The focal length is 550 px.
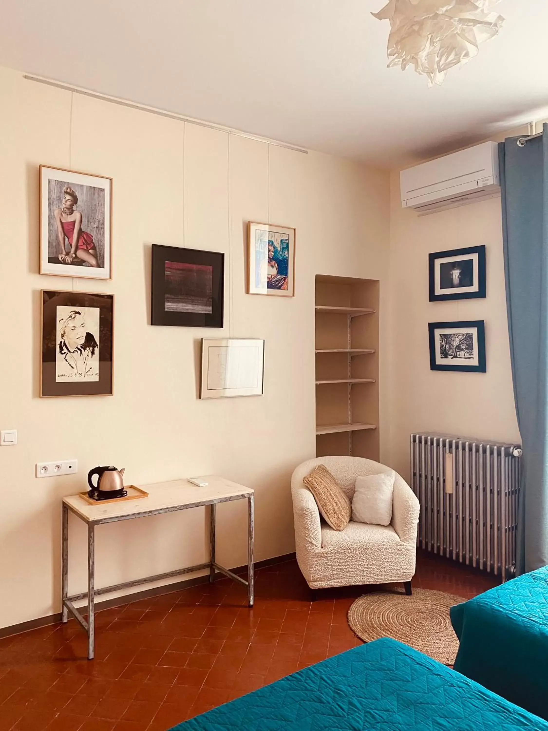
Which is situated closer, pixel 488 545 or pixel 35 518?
pixel 35 518

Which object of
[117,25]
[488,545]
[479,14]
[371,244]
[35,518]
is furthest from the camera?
[371,244]

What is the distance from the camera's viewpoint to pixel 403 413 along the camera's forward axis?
4668 millimetres

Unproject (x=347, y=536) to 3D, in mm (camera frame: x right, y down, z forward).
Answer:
(457, 1069, 3461)

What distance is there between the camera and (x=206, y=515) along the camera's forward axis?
3785 mm

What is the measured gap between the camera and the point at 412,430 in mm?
4590

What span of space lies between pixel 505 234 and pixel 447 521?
207 centimetres

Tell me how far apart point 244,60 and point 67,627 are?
3239 mm

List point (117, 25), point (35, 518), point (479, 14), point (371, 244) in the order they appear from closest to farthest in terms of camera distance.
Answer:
1. point (479, 14)
2. point (117, 25)
3. point (35, 518)
4. point (371, 244)

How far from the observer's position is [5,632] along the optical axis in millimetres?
3006

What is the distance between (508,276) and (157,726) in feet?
10.7

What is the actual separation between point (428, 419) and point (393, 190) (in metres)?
1.96

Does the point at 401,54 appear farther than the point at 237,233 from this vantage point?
No

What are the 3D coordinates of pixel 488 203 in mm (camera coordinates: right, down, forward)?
(1542, -1166, 3986)

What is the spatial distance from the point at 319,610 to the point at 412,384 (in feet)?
6.59

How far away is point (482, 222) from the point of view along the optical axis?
4.02 meters

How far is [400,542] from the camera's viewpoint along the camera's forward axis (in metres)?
3.49

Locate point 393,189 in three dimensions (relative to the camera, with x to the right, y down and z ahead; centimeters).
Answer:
(102, -150, 473)

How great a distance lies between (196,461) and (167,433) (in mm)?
298

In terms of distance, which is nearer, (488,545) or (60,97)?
(60,97)

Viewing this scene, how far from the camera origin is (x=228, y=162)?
12.5 feet

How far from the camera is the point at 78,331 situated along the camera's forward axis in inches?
127

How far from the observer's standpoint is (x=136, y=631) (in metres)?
3.07
